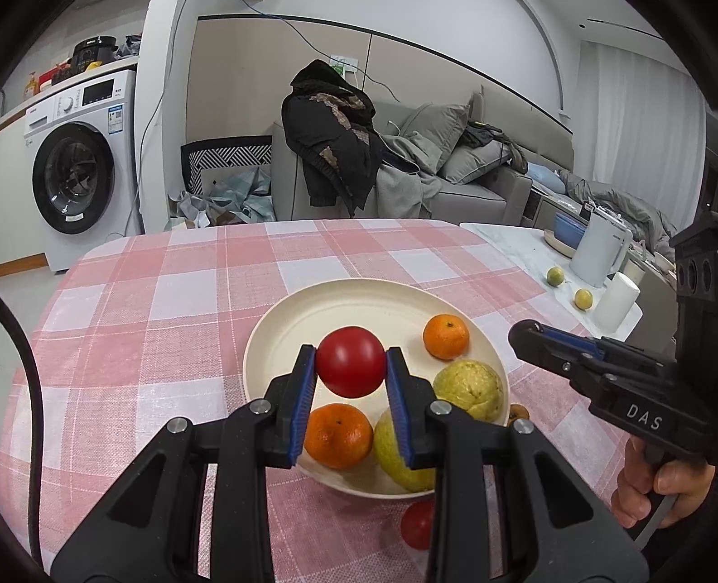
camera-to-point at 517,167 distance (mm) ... 1292
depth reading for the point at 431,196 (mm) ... 1114
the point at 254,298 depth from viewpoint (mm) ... 261
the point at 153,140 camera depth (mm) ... 734
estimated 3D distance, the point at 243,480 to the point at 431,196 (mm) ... 1203
